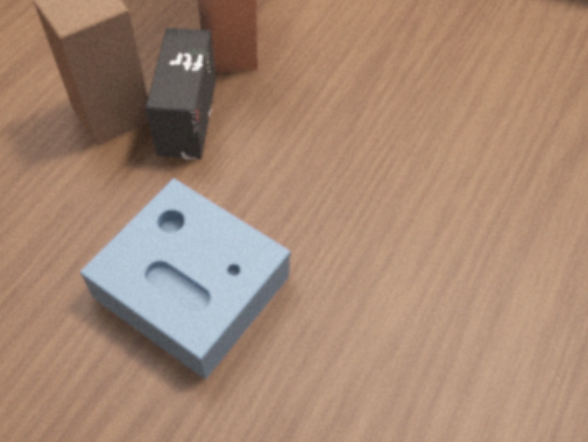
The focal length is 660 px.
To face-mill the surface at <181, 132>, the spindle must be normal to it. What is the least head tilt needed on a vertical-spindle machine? 90°
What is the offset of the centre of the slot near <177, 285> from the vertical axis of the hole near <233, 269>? 3 cm
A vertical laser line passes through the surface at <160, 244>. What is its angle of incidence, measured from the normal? 0°
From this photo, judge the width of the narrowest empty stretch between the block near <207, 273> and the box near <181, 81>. 3 cm
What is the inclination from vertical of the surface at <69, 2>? 90°
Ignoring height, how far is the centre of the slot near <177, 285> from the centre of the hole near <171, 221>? 4 cm
